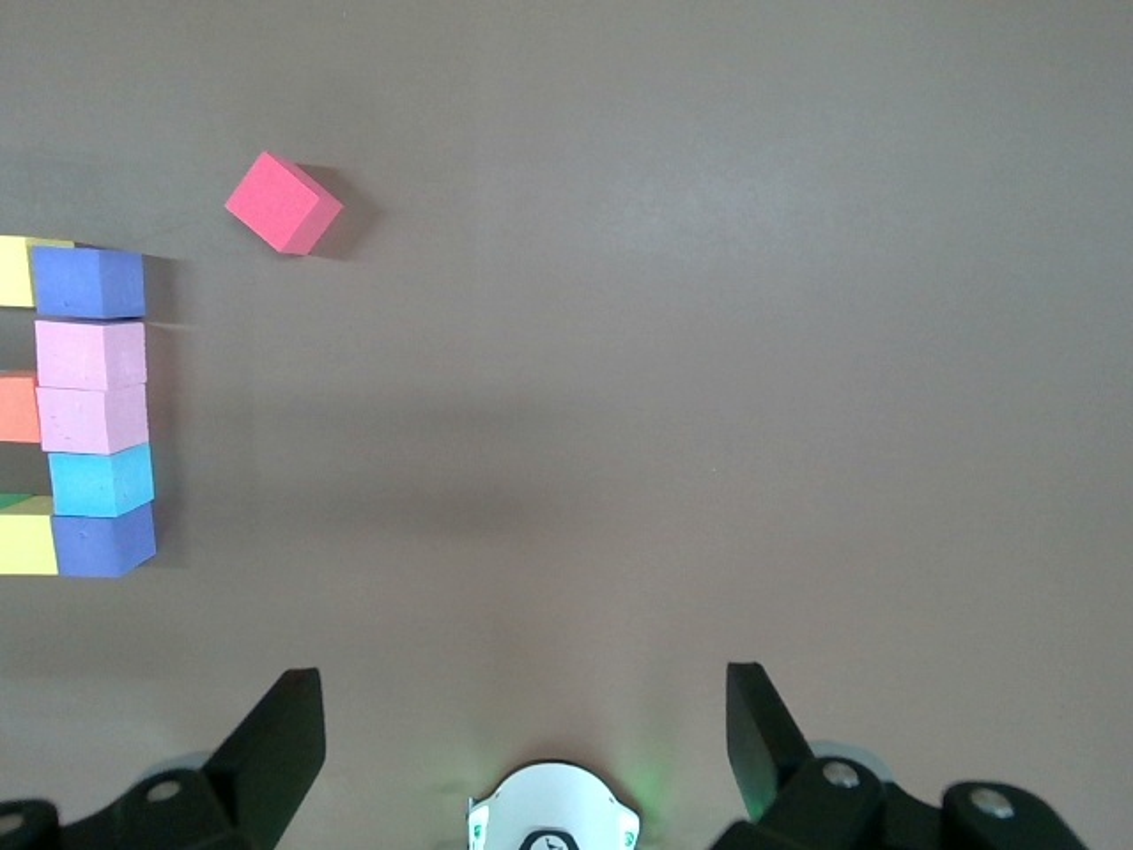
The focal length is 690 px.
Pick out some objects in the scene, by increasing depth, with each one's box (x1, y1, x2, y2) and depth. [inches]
- pink cube: [225, 151, 342, 255]; 22.7 in
- yellow cube: [0, 236, 74, 308]; 23.1 in
- blue cube: [30, 246, 145, 319]; 23.3 in
- pink cube: [35, 321, 147, 391]; 23.9 in
- pink cube: [37, 384, 149, 455]; 24.3 in
- orange cube: [0, 370, 41, 443]; 24.5 in
- blue cube: [48, 443, 154, 517]; 25.0 in
- yellow cube: [0, 496, 58, 576]; 25.4 in
- blue cube: [51, 503, 156, 577]; 25.4 in

